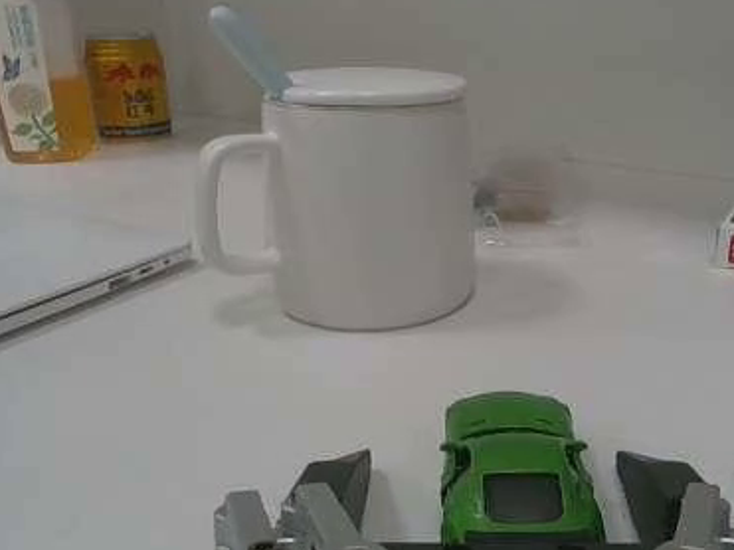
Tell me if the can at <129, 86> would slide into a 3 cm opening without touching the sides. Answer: no
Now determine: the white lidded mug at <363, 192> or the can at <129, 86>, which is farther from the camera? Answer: can
